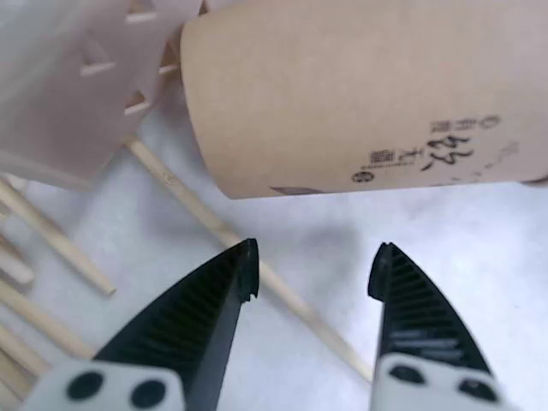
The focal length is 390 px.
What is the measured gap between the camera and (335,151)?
0.344ft

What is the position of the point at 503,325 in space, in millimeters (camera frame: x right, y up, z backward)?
(82, -45, -144)

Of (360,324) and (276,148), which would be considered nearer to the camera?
(276,148)

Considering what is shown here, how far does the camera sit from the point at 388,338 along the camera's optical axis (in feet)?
0.29

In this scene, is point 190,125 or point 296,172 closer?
point 296,172

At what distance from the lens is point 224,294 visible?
0.346 ft

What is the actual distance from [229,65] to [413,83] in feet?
0.16

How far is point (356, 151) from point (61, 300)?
0.409 feet

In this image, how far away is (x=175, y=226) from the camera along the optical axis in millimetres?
152

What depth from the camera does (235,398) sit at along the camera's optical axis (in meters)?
0.14

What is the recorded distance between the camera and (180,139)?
157 millimetres

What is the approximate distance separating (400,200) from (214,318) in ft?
0.30

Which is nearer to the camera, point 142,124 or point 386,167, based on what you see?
point 386,167

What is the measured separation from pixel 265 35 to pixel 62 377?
0.09m

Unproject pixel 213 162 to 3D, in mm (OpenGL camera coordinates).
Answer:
(-20, 13, -114)

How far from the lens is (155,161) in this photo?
154 millimetres

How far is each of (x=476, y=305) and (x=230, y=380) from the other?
9.6 centimetres

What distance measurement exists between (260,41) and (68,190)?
10.3cm

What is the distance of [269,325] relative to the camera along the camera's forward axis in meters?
0.15

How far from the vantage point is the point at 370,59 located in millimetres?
94

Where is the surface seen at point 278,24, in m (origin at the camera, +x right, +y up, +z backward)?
(-0.001, 0.047, -0.101)
